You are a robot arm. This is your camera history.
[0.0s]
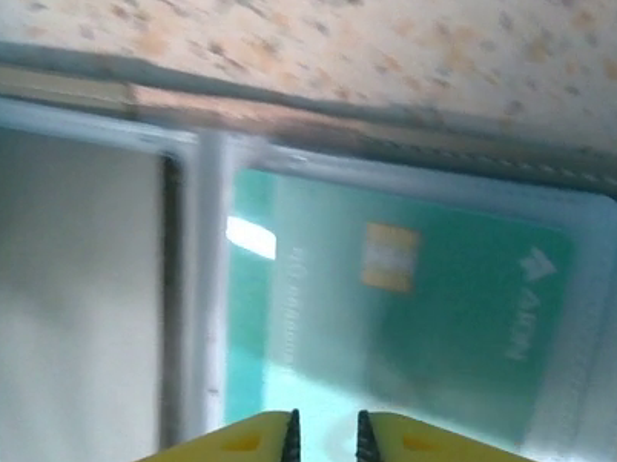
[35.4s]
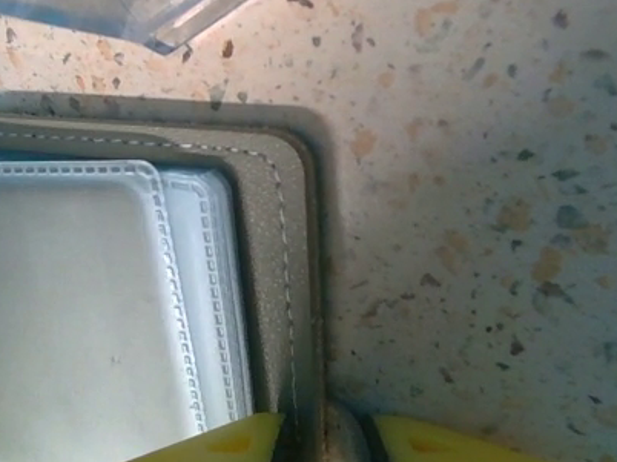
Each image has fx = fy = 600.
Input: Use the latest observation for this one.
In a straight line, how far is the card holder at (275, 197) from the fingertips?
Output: roughly 40 mm
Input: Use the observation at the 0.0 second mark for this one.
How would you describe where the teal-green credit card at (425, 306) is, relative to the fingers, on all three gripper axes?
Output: Roughly 15 mm to the right, 17 mm up and 12 mm forward.
